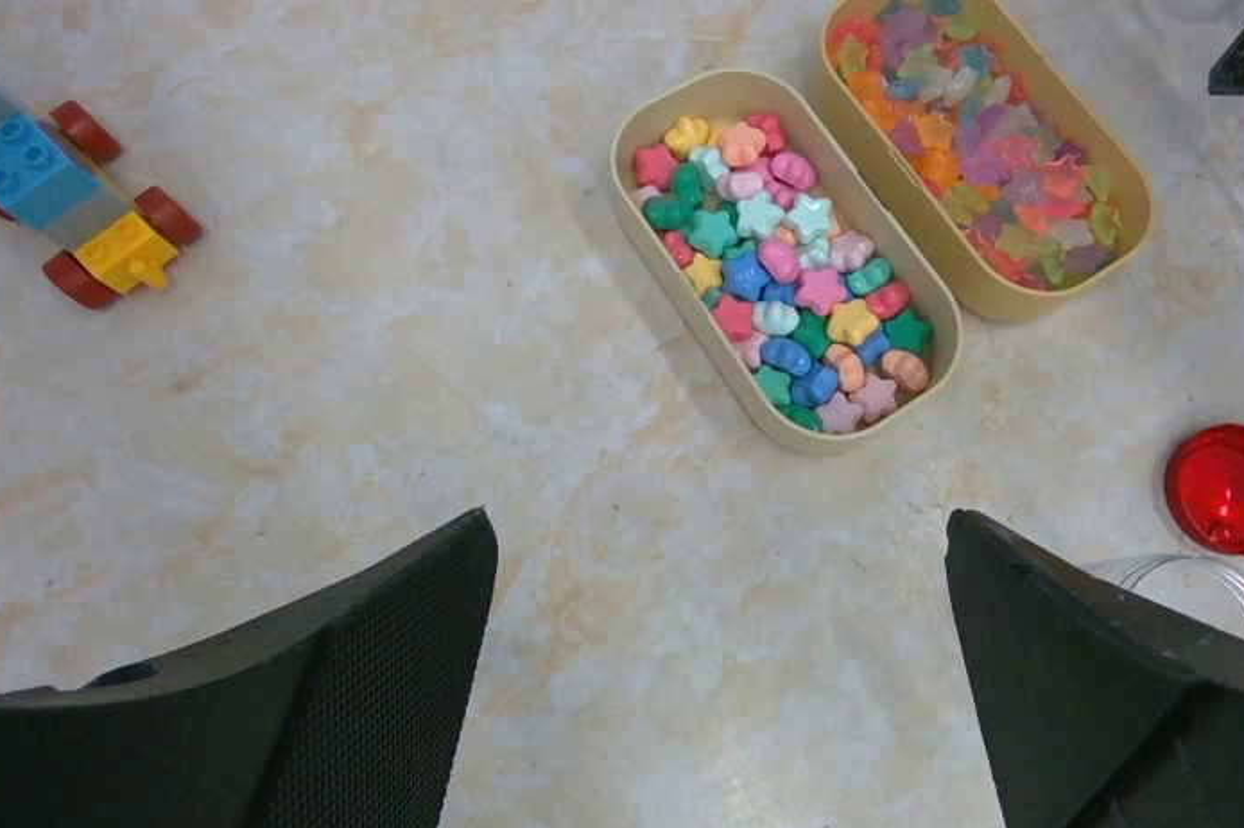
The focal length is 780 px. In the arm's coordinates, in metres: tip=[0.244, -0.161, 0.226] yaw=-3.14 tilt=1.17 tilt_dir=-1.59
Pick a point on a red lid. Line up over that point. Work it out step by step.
Red lid: at (1232, 483)
Going straight down, the gripper lands at: (694, 610)
Gap right in the image: about 0.265 m
Gap up in the image: about 0.062 m
Image right, in the arm's axes = (cos(yaw), sin(yaw)) = (cos(-3.14), sin(-3.14)) = (-1.000, -0.002)
Image up, in the arm's axes = (-sin(yaw), cos(yaw)) = (0.002, -1.000)
Move = gap right * image right + gap up * image up = 0.265 * (-1.000, -0.002) + 0.062 * (0.002, -1.000) = (-0.265, -0.063) m
New position = tip + move = (0.244, -0.161) + (-0.265, -0.063) = (-0.021, -0.224) m
Length of the move = sqrt((-0.265)^2 + (-0.063)^2) = 0.272 m
Lined up already (within 0.02 m)? 0.272 >= 0.02, so no
